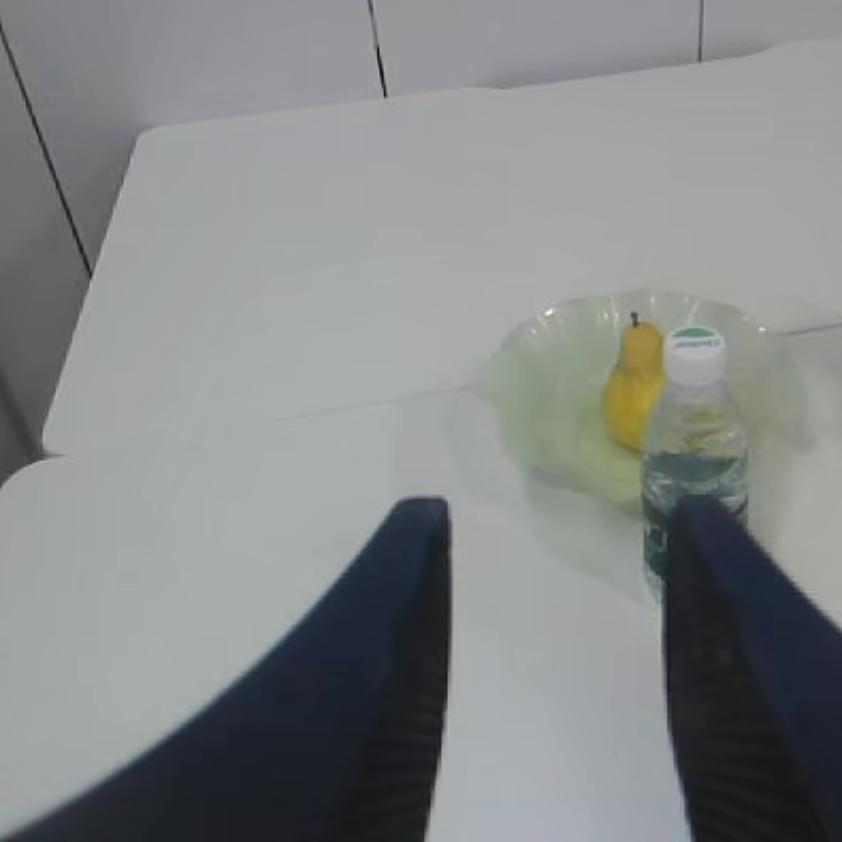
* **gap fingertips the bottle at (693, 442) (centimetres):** 43.5
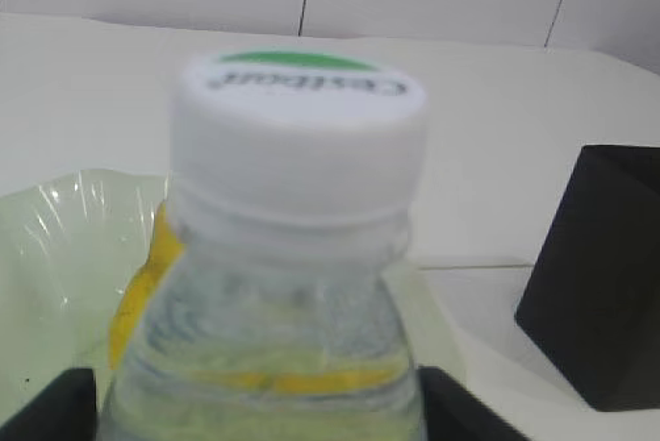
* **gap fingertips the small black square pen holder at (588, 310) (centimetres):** 24.2
